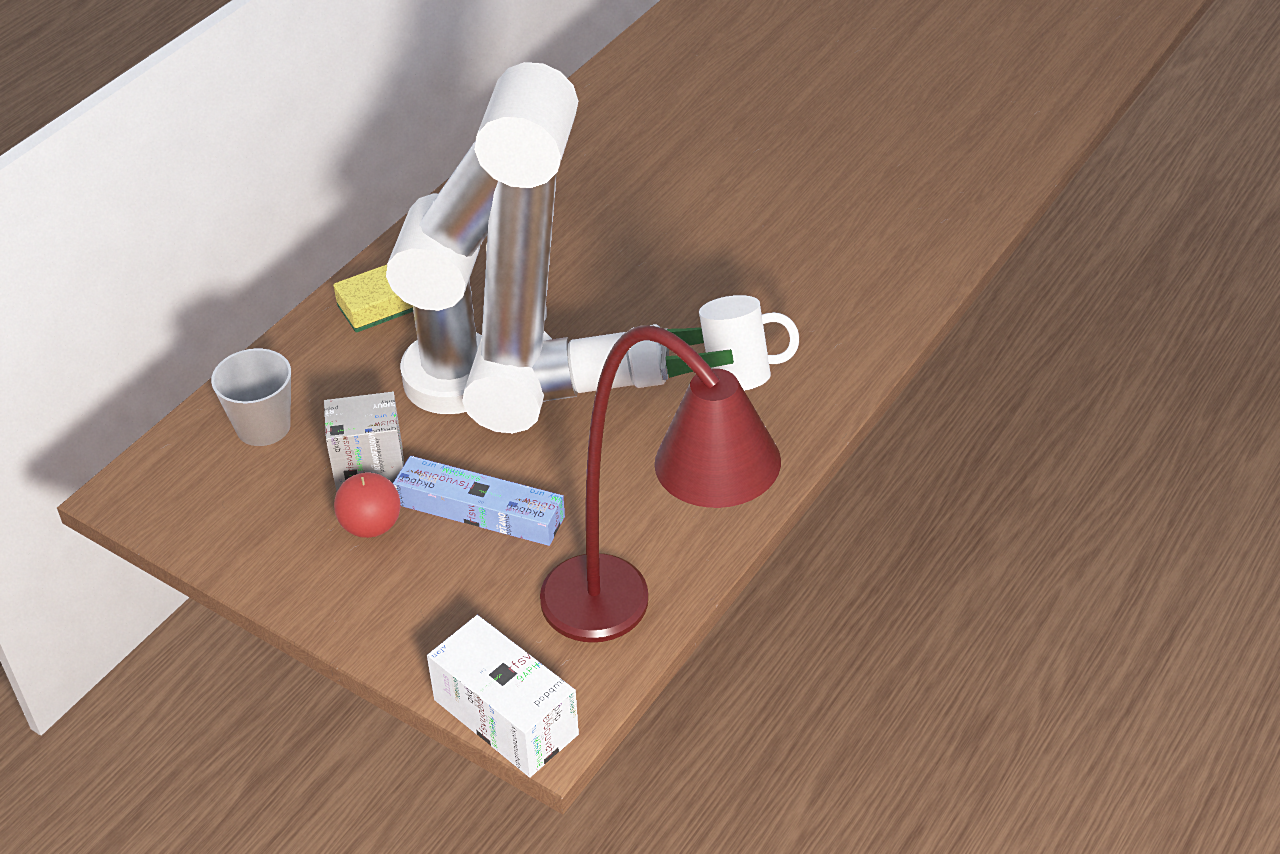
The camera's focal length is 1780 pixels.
Q1. depth of the mug at x=744, y=337
(Unit: metres)
A1. 1.90 m

Q2. For this image, is the box at x=503, y=695 less than 1 m away from the camera? Write 1 for yes and 0 for no.
A2. 0

Q3. Of the two, the spot at x=521, y=346 and the spot at x=935, y=806, which one is farther back?
A3. the spot at x=935, y=806

Q4. Estimate the distance that separates the box at x=503, y=695 and the mug at x=744, y=337. (Unit: metres)
A4. 0.49 m

Q5. Tell me which of the spot at x=473, y=627 and the spot at x=563, y=183 sits nearer to the lens.
A5. the spot at x=473, y=627

Q6. What depth would a depth sensor at the camera report for the spot at x=500, y=437? (Unit: metres)
A6. 1.99 m

Q7. Tell me how far into the scene the spot at x=1063, y=281 sits, measured from the camera. (Unit: metres)
A7. 3.07 m

Q8. Would you say the spot at x=205, y=301 sits under 1 m away from the camera? Write 1 for yes and 0 for no.
A8. 0

